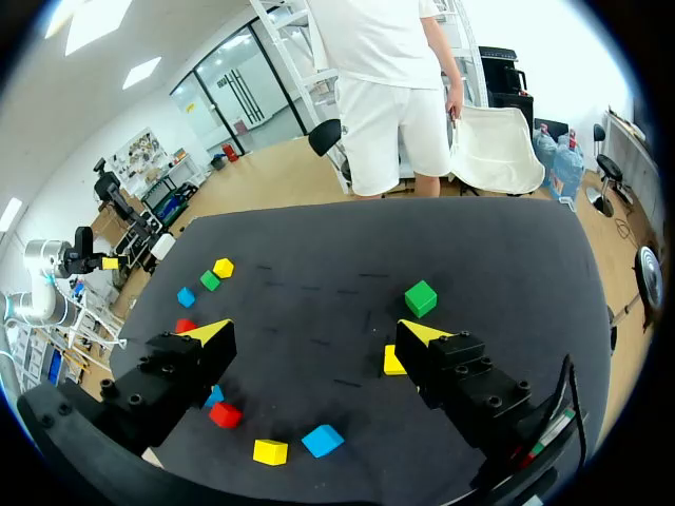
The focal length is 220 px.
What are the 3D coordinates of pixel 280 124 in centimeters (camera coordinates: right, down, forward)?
(-74.0, -208.5, 342.1)

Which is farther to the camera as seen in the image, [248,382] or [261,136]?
[261,136]

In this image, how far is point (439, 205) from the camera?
14.49 inches

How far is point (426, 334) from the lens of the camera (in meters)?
0.085

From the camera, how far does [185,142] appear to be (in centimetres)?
376.9

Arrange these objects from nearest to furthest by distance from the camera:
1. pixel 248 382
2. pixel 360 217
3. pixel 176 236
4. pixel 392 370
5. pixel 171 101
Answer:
pixel 392 370, pixel 248 382, pixel 360 217, pixel 176 236, pixel 171 101

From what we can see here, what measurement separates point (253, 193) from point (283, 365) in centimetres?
255.6

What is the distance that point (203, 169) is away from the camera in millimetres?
4071

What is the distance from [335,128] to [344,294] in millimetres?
1017

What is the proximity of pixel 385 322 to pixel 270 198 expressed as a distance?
220.3cm

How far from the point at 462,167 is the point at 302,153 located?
2352 millimetres

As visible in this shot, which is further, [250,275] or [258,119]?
[258,119]

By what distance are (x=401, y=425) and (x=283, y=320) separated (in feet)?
0.754

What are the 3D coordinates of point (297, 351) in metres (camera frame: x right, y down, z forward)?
(-0.035, 0.149, 0.286)

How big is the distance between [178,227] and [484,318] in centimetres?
376.1

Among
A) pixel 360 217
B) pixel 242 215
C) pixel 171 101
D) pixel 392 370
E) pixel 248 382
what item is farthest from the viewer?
pixel 171 101

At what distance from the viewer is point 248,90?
292.6 centimetres

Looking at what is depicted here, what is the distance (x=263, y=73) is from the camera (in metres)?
2.617

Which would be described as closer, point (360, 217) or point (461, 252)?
point (461, 252)

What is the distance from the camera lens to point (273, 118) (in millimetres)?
3357

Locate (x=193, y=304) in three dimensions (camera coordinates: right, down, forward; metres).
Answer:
(-0.298, 0.137, 0.441)

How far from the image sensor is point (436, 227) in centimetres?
33.8

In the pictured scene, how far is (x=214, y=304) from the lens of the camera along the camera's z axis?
416mm
